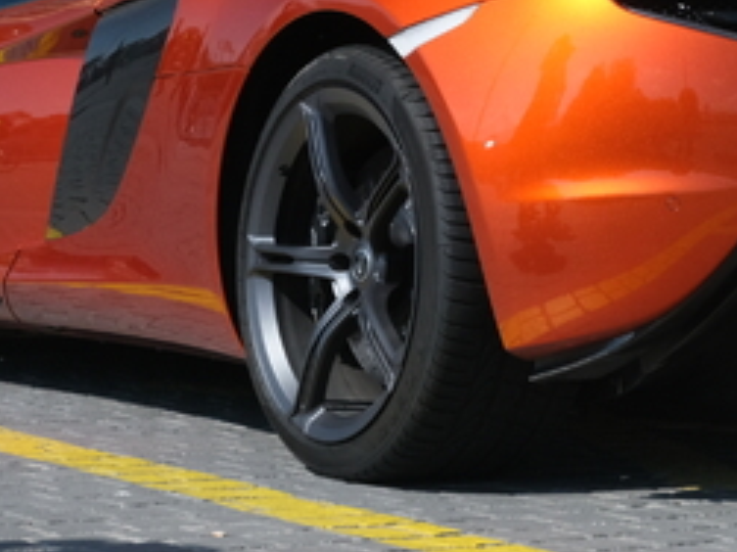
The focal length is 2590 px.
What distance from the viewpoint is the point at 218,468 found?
5.14 metres

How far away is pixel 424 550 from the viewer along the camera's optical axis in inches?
165

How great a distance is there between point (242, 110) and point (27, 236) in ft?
3.15

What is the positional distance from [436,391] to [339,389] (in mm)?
465

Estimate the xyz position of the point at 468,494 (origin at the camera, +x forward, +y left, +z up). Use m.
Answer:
(4.80, -0.18, -0.40)

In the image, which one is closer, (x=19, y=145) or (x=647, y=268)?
(x=647, y=268)

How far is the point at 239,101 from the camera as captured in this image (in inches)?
205

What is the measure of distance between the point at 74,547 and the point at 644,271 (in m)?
1.04

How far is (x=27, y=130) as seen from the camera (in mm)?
5989

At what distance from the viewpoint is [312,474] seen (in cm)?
504

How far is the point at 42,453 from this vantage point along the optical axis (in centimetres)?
534

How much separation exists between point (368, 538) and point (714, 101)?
925 mm

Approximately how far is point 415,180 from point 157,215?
3.19 ft

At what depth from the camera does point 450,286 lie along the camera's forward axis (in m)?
4.55

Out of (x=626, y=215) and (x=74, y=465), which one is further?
(x=74, y=465)

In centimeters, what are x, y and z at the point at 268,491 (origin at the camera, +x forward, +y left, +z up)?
(481, 18, -40)

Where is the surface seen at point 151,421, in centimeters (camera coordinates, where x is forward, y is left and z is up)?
(594, 49, -33)

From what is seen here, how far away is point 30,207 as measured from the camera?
597cm

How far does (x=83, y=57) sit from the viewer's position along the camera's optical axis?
5.82m

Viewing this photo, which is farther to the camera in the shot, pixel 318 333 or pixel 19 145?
pixel 19 145

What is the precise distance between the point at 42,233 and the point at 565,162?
1891mm
